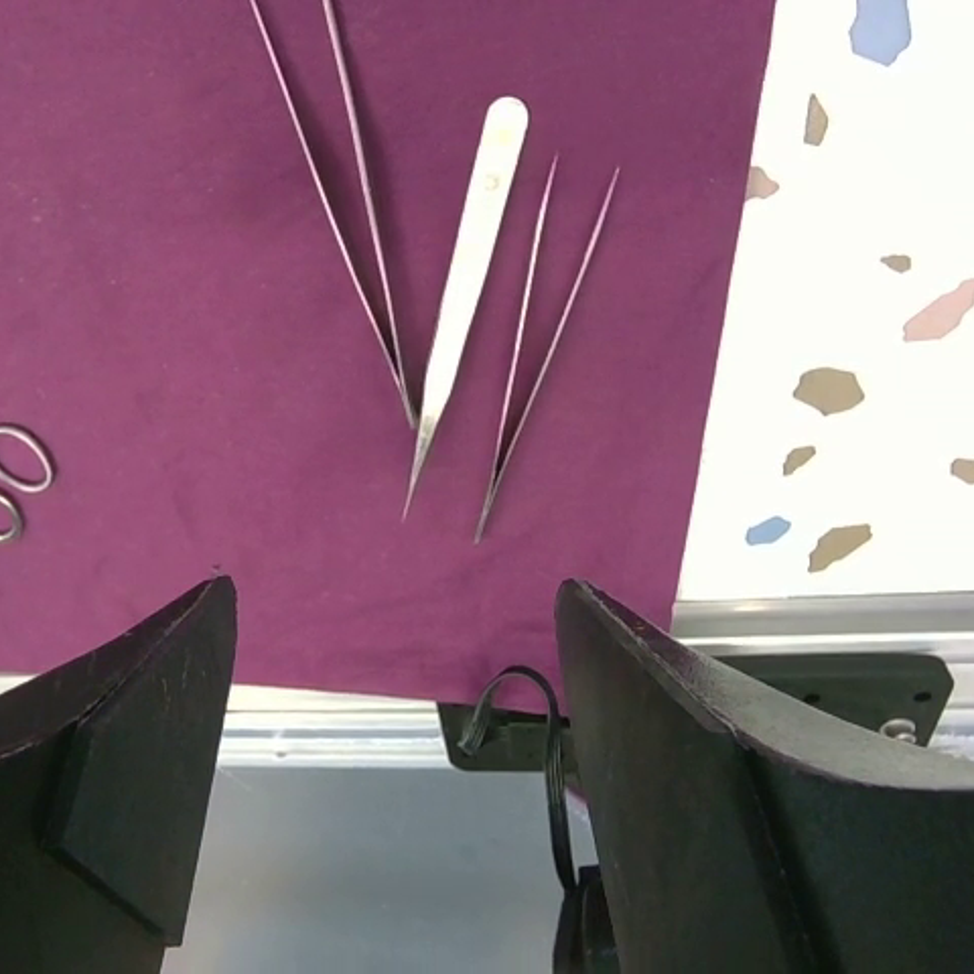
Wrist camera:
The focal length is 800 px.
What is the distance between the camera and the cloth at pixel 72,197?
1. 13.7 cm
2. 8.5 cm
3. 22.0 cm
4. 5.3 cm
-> 3. 22.0 cm
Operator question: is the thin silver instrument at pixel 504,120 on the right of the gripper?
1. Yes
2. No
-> 1. Yes
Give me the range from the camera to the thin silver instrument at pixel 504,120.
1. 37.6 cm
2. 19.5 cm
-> 2. 19.5 cm
